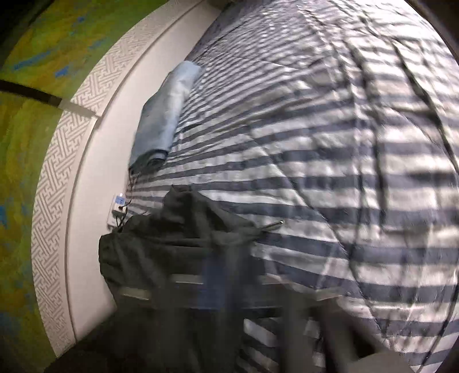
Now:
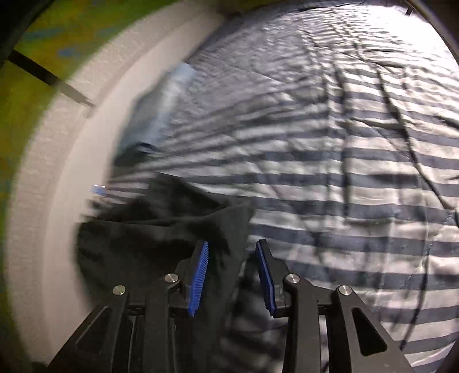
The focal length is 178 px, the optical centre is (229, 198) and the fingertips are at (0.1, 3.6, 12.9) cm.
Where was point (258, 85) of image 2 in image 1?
[268, 74]
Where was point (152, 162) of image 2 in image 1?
[168, 168]
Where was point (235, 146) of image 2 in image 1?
[253, 146]
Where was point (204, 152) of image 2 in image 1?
[220, 154]
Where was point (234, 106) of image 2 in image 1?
[245, 100]
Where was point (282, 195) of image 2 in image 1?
[311, 202]
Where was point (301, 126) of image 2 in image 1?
[324, 118]
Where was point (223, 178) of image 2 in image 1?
[244, 183]
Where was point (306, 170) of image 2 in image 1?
[335, 171]
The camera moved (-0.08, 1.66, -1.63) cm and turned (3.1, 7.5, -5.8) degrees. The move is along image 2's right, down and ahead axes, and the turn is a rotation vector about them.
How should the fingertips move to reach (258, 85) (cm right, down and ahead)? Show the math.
Same point in image 1: (268, 74)
Lens distortion: too large to triangulate
Estimated depth ≈ 21.8 cm
Right of the camera ≈ 4.2 cm
Down from the camera ≈ -16.6 cm
From the fingertips = (right, down, depth) - fingertips = (4.2, -16.6, 21.8) - (0.1, 3.6, 12.9) = (4.1, -20.2, 8.9) cm
Would closing now pinch that exact spot? no
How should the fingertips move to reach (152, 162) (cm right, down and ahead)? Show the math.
Same point in image 1: (168, 168)
Lens distortion: small
Corrected for the turn = (168, 168) rotated by (-3.1, -7.5, 5.8) degrees = (144, 169)
Shift in x = 144 - 152 = -8 px, too small to triangulate
Estimated depth ≈ 31.4 cm
Right of the camera ≈ -15.0 cm
Down from the camera ≈ -7.1 cm
From the fingertips = (right, down, depth) - fingertips = (-15.0, -7.1, 31.4) - (0.1, 3.6, 12.9) = (-15.1, -10.7, 18.5) cm
Would closing now pinch that exact spot? no
